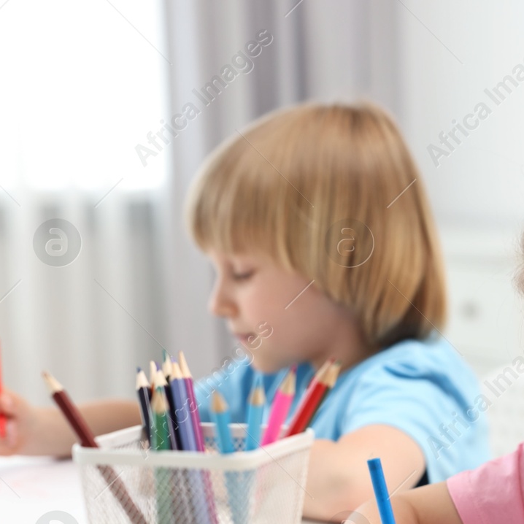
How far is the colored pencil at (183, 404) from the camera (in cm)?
112.6
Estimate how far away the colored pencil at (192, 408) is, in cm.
113.2
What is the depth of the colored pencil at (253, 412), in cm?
114.2
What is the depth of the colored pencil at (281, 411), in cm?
116.3
